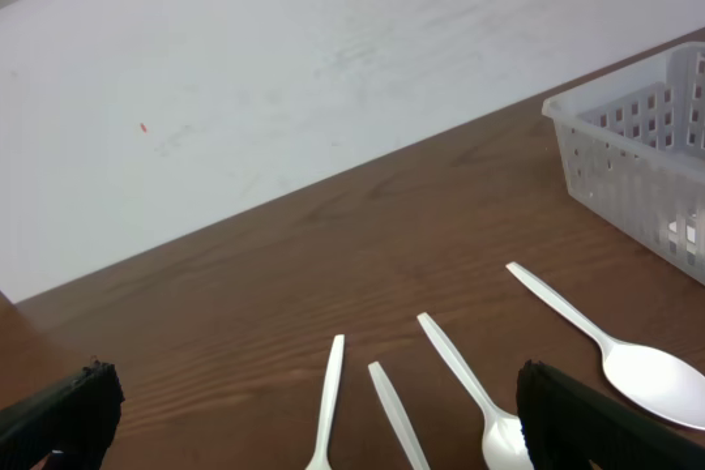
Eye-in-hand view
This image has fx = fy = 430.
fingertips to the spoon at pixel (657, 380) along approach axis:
9.3 cm
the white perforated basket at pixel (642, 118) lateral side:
right
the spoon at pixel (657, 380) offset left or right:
18.0 cm right
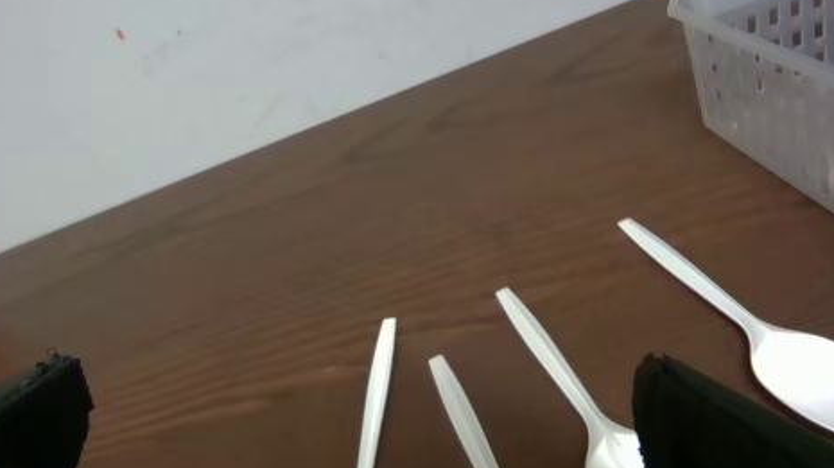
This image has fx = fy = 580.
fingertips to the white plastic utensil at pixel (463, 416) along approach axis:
12.7 cm
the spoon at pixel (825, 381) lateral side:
right
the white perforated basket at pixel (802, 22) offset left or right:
27.4 cm right
